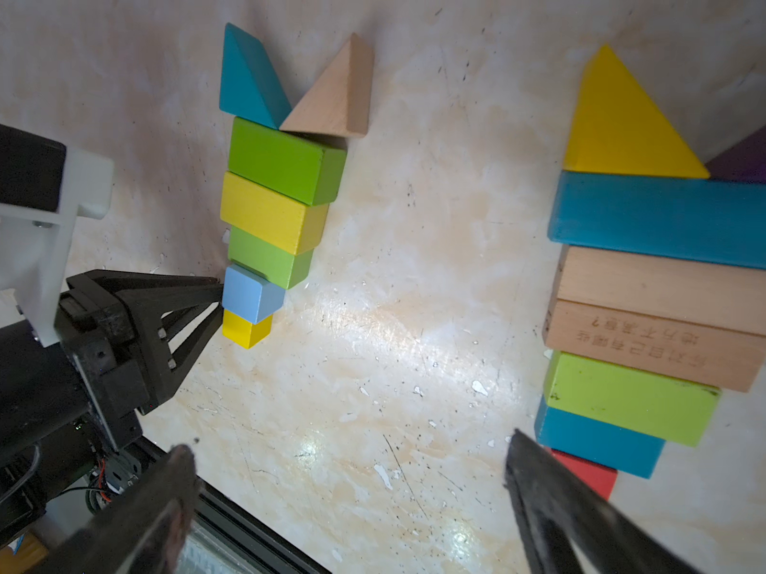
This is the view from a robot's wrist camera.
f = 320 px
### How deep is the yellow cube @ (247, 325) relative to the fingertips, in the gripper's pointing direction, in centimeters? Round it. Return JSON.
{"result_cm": 12}

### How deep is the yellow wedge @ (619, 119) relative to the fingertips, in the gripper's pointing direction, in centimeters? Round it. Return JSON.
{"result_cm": 7}

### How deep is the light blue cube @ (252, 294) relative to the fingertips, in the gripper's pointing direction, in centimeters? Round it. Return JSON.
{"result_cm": 12}

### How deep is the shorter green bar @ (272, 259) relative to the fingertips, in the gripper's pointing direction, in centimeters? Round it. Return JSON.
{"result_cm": 12}

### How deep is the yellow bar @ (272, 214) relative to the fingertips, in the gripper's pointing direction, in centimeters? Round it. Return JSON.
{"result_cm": 12}

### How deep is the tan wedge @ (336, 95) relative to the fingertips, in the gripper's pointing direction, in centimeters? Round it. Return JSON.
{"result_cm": 12}

